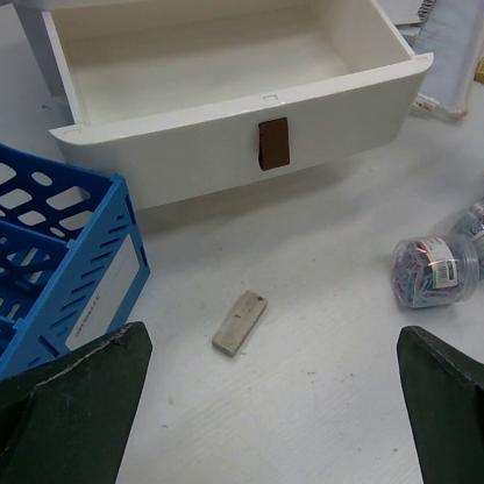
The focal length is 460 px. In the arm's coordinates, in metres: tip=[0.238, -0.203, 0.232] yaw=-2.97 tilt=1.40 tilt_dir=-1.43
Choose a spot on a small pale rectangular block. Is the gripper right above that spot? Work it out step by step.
Small pale rectangular block: at (248, 308)
Going straight down, the gripper lands at: (242, 449)
Error right in the picture ≈ 0.000 m
Error up in the picture ≈ 0.109 m
Picture right, in the arm's axes = (cos(yaw), sin(yaw)) = (cos(-2.97), sin(-2.97)) = (-0.985, -0.171)
Picture up, in the arm's axes = (-sin(yaw), cos(yaw)) = (0.171, -0.985)
Move = error right × picture right + error up × picture up = 0.000 × (-0.985, -0.171) + 0.109 × (0.171, -0.985) = (0.019, -0.107) m
Target = tip + move = (0.238, -0.203) + (0.019, -0.107) = (0.257, -0.310) m
Distance to move = √(0.019² + (-0.107)²) = 0.109 m
Lined up (within 0.02 m)? 0.109 ≥ 0.02, so no
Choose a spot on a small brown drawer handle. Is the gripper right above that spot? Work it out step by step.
Small brown drawer handle: at (275, 156)
Going straight down, the gripper lands at: (242, 449)
Error right in the picture ≈ 0.009 m
Error up in the picture ≈ 0.178 m
Picture right, in the arm's axes = (cos(yaw), sin(yaw)) = (cos(-2.97), sin(-2.97)) = (-0.985, -0.171)
Picture up, in the arm's axes = (-sin(yaw), cos(yaw)) = (0.171, -0.985)
Move = error right × picture right + error up × picture up = 0.009 × (-0.985, -0.171) + 0.178 × (0.171, -0.985) = (0.022, -0.177) m
Target = tip + move = (0.238, -0.203) + (0.022, -0.177) = (0.260, -0.380) m
Distance to move = √(0.022² + (-0.177)²) = 0.178 m
Lined up (within 0.02 m)? 0.178 ≥ 0.02, so no
